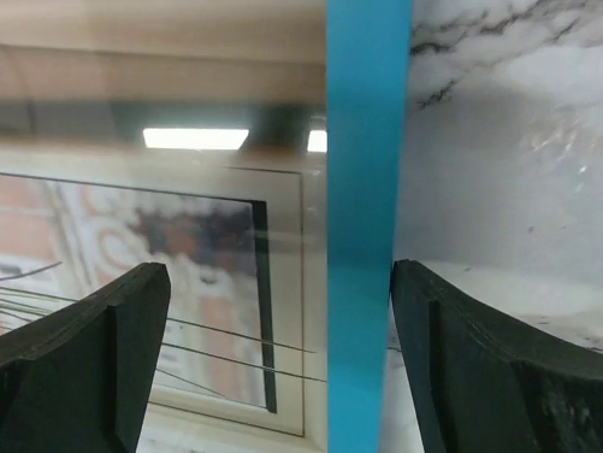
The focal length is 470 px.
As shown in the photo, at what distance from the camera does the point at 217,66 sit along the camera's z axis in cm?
14.1

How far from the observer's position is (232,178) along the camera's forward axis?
160 mm

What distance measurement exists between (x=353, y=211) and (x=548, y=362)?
0.076m

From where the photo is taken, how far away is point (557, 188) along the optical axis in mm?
136

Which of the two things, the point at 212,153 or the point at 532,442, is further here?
the point at 212,153

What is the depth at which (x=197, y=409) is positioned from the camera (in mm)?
227

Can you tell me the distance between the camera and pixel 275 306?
0.183 m

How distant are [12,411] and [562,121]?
139 millimetres

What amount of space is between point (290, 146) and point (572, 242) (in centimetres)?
9.1

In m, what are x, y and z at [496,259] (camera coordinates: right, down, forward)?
(0.063, 0.011, 0.153)

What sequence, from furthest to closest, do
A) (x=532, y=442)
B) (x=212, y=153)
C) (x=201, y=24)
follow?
(x=212, y=153) → (x=201, y=24) → (x=532, y=442)

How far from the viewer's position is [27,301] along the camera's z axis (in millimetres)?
214

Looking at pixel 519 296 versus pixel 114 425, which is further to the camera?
pixel 519 296

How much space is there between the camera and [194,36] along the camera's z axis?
0.454 ft

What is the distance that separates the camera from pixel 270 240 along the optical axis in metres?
0.168

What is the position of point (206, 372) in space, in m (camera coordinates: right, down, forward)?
(-0.042, 0.065, 0.212)

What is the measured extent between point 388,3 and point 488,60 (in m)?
0.032

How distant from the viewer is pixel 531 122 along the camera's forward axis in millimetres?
129

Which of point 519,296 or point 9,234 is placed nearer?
point 519,296

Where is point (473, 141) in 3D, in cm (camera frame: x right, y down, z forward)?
(5.0, -2.5, 13.6)

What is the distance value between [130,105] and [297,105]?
2.24 inches

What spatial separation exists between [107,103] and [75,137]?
20mm

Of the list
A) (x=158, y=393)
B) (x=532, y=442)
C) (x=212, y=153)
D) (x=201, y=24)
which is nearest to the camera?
(x=532, y=442)
